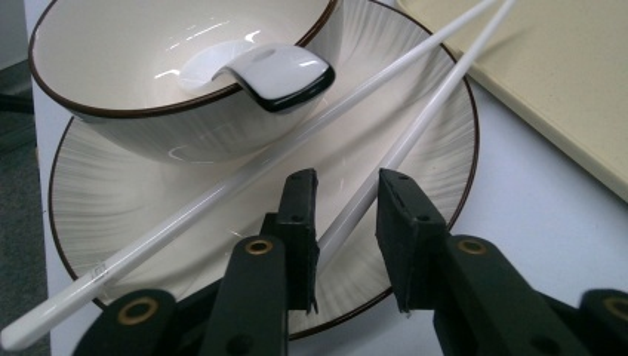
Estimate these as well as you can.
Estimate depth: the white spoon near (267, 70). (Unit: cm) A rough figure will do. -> About 7 centimetres.
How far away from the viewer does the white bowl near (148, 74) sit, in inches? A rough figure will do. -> Maybe 6 inches.
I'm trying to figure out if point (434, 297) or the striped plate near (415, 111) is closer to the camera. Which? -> Closer: point (434, 297)
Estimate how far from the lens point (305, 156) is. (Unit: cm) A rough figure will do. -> Close to 15 centimetres.
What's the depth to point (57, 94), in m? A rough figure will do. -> Maybe 0.10 metres.
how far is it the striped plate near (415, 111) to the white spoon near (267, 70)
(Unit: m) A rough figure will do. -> 0.10 metres
